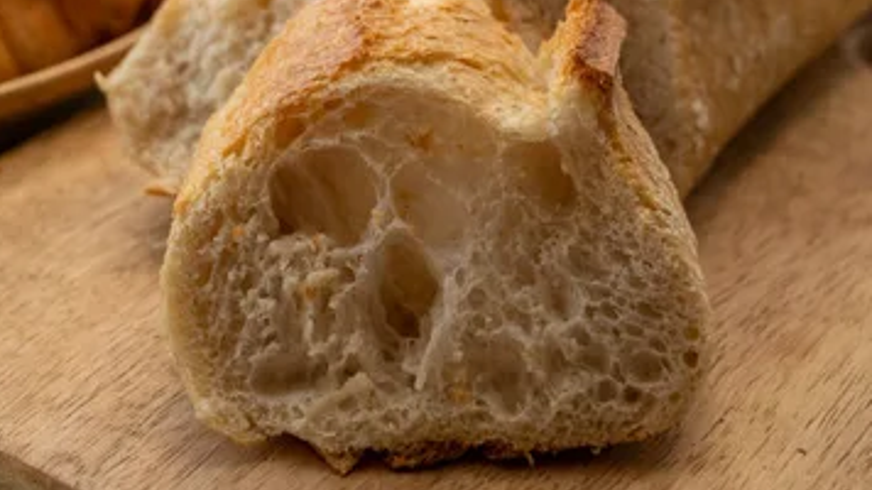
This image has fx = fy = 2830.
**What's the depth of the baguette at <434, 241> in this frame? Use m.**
It's about 0.378 m away.

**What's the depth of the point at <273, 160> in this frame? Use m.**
It's about 0.376 m away.

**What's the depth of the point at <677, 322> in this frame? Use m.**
It's about 0.372 m away.

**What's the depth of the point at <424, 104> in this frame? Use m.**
It's about 0.375 m away.

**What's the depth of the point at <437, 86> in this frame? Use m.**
It's about 0.373 m away.

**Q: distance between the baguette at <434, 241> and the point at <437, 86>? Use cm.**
Around 2.2 cm.

